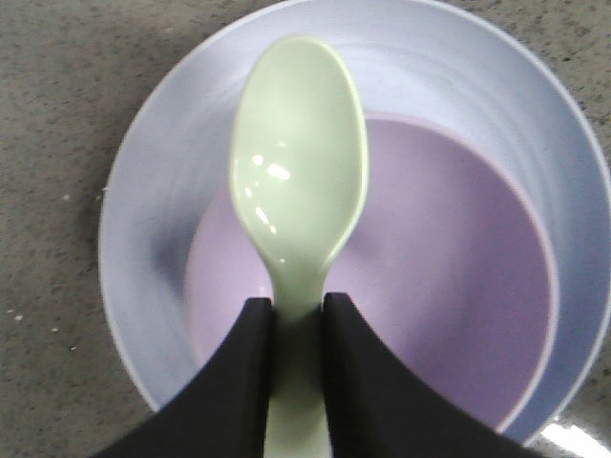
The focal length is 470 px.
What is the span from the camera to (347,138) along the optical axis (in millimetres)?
114

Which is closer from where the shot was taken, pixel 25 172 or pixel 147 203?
pixel 147 203

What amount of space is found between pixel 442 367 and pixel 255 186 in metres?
0.133

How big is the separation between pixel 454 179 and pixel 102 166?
0.176 m

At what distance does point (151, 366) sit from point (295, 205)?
137mm

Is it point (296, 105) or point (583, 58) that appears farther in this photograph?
point (583, 58)

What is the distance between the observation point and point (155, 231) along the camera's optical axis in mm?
225

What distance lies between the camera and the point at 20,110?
0.255m

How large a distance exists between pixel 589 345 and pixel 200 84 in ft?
0.670

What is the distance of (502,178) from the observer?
171 millimetres

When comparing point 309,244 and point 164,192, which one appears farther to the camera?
point 164,192

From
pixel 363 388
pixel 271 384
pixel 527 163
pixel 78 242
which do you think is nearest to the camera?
pixel 363 388

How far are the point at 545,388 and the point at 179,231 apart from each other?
175mm

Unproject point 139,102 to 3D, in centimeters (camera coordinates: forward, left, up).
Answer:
(24.9, 8.2, 5.7)

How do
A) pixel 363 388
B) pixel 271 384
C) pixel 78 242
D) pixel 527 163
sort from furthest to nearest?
1. pixel 78 242
2. pixel 527 163
3. pixel 271 384
4. pixel 363 388

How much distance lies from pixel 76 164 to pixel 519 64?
22.1 cm

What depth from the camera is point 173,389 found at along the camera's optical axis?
213mm

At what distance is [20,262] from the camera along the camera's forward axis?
0.249m

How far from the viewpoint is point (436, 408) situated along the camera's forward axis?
0.231 feet

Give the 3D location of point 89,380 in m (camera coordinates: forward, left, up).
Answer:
(0.240, 0.104, -0.086)

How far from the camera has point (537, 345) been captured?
0.167 meters

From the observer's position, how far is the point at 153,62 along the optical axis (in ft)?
0.820

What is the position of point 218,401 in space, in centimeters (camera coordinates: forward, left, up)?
(7.3, 1.2, -2.9)
